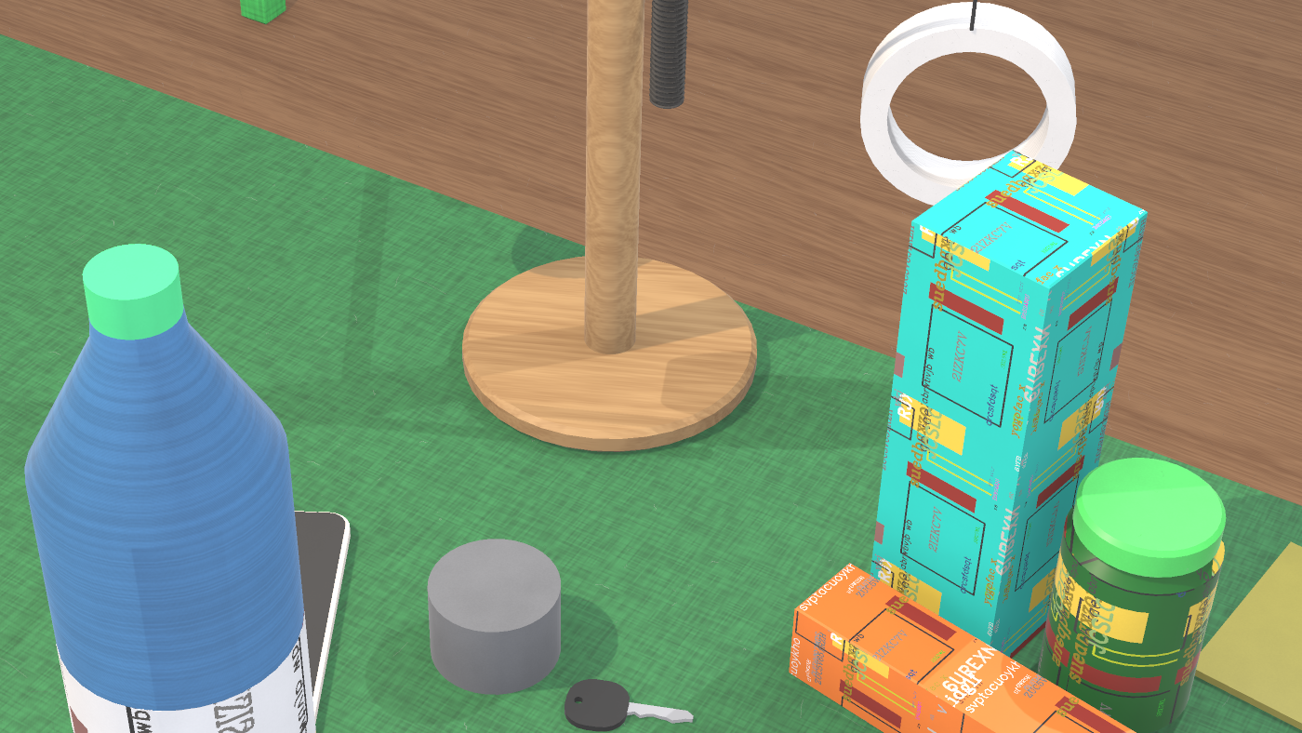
Operator: Going by depth from the camera, is the spot at pixel (x=711, y=295) the nearer one relative to the bottle seen at (x=166, y=524)? Yes or no?
Robot: no
Operator: Going by depth from the camera, is the box seen at (x=1001, y=391) the nearer one relative to the spot at pixel (x=838, y=344)? Yes or no?
Robot: yes
Operator: i need the depth for the spot at pixel (x=1013, y=161)
Robot: 955mm
Operator: What is the depth value of the cylinder seen at (x=495, y=616)?
Robot: 998mm
Operator: What's the range from the camera to the spot at pixel (x=399, y=628)?
Robot: 1045mm
Operator: What's the camera's distance to the spot at pixel (x=1007, y=639)?
Robot: 1024mm
Operator: Is the spot at pixel (x=1060, y=611) less than 2000mm from the camera? Yes or no?
Robot: yes
